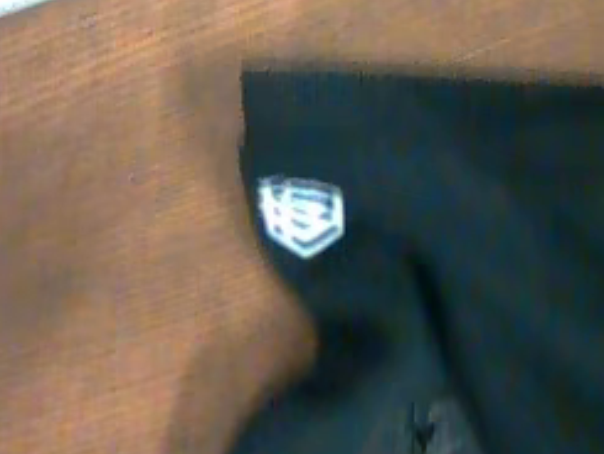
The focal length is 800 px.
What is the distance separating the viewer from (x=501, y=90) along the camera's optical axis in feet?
0.58

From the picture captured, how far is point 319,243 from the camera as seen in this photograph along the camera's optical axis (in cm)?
17.9

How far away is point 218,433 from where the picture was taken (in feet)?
0.59

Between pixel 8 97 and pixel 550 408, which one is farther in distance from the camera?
pixel 8 97

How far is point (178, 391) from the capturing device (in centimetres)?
18.4

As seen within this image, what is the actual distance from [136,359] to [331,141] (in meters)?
0.06

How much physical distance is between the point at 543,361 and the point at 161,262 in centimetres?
8.7

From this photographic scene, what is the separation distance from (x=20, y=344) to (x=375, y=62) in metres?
0.10

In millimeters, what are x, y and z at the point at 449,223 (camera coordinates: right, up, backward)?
(32, 1, -173)

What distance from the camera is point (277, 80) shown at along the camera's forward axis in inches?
7.27

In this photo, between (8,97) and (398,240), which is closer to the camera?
(398,240)

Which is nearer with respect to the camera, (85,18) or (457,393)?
(457,393)

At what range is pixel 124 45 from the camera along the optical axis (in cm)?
19.7

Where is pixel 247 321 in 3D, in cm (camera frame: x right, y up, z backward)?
(-1.1, -2.1, -18.3)

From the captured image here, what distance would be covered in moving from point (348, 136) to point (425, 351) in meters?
0.05

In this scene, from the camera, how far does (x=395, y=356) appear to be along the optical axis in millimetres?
170

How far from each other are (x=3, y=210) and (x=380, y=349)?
9.3 centimetres

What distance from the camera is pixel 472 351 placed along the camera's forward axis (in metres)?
0.17

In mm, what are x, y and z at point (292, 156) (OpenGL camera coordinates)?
(-2, 16, -181)

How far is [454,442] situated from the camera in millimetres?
80
